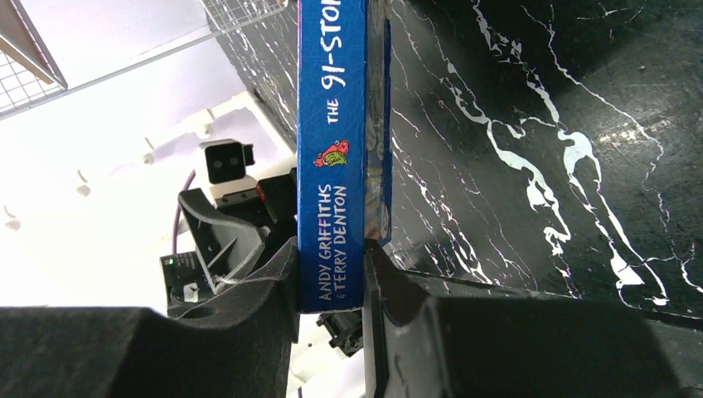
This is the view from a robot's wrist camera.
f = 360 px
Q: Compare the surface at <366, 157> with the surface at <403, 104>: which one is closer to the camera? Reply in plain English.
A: Comparing how far the surface at <366, 157> and the surface at <403, 104> are from the camera, the nearer is the surface at <366, 157>.
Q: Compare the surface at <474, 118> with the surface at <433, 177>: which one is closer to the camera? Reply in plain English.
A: Comparing how far the surface at <474, 118> and the surface at <433, 177> are from the camera, the nearer is the surface at <474, 118>.
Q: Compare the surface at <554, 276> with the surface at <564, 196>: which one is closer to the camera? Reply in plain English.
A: Comparing how far the surface at <554, 276> and the surface at <564, 196> are from the camera, the nearer is the surface at <564, 196>.
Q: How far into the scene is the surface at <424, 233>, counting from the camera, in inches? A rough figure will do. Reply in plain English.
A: The distance between the lens and the surface at <424, 233> is 16 inches.
